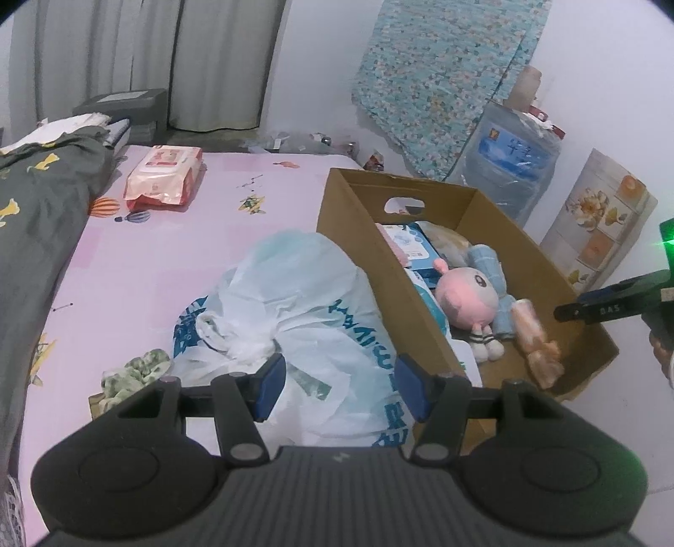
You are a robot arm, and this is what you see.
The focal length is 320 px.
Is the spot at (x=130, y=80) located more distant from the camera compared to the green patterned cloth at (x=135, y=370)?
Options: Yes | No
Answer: Yes
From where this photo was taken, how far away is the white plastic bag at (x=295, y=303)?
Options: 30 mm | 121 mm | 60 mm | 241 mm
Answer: 241 mm
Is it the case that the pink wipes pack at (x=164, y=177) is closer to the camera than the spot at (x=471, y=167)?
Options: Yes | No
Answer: Yes
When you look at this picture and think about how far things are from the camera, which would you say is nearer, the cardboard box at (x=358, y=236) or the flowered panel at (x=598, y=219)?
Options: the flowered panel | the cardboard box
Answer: the cardboard box
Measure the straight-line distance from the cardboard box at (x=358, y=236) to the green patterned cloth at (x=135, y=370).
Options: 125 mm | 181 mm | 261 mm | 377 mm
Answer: 261 mm
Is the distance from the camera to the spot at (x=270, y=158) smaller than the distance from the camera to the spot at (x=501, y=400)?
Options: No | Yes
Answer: No
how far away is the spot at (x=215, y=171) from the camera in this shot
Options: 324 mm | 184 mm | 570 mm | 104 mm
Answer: 570 mm
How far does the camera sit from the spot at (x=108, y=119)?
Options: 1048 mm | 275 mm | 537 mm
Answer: 537 mm
